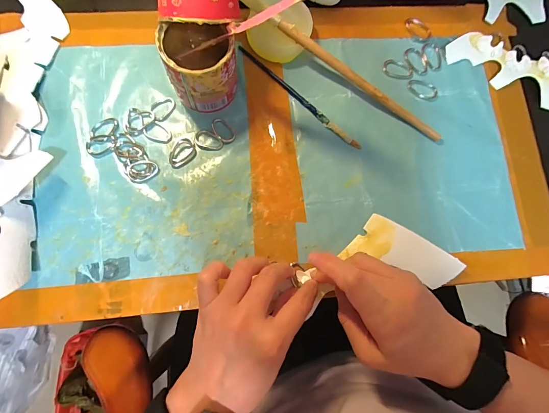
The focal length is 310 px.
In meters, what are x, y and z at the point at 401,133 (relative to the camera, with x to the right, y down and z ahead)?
(0.137, -0.078, 0.331)

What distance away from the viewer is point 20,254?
261 millimetres

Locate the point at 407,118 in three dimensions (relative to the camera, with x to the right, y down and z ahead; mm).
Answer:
(142, -93, 328)

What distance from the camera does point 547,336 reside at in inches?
15.38

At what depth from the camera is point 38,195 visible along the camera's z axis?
292mm

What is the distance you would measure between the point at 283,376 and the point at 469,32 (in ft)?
1.556

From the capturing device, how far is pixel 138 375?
1.174 feet

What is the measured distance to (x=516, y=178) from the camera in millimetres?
333

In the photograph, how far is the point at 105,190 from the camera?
299 mm

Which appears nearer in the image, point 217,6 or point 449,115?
point 217,6

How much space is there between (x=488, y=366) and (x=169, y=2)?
0.364 m

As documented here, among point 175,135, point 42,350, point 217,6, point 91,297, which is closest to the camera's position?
point 217,6

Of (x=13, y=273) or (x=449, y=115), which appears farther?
(x=449, y=115)

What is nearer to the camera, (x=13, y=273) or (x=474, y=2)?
(x=13, y=273)

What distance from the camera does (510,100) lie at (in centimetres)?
34.9

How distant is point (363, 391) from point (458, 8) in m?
0.446

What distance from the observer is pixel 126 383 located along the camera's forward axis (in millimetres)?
351

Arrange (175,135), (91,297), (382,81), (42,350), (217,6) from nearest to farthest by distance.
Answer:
1. (217,6)
2. (91,297)
3. (175,135)
4. (382,81)
5. (42,350)

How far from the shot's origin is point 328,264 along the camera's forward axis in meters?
0.230

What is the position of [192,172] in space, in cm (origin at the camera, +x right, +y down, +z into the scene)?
(-8.1, -3.4, 30.6)

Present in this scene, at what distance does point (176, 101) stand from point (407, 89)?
252 millimetres

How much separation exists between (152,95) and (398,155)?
26.6 centimetres

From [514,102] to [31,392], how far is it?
1.296m
